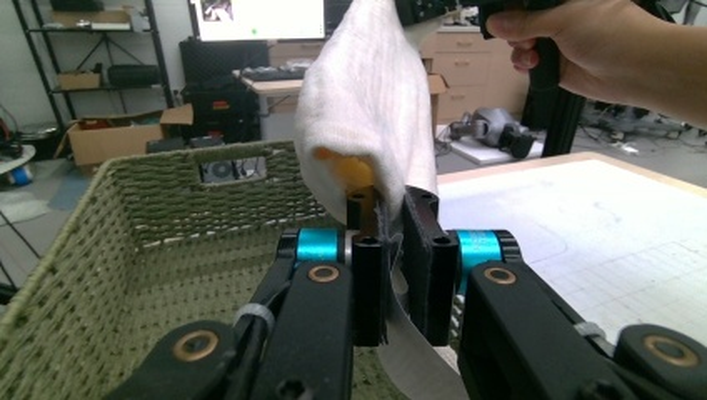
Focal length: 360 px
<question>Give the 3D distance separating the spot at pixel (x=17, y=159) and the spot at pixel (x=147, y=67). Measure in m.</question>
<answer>about 0.996 metres</answer>
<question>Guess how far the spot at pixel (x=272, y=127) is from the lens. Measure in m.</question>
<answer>about 1.960 metres</answer>
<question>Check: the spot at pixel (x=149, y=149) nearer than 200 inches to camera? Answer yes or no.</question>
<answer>yes</answer>
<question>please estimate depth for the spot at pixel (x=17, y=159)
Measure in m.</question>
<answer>about 2.214 metres</answer>
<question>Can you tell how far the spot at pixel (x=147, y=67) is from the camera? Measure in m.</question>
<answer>about 2.608 metres</answer>
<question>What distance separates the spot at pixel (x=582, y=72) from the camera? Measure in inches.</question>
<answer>about 11.4 inches</answer>
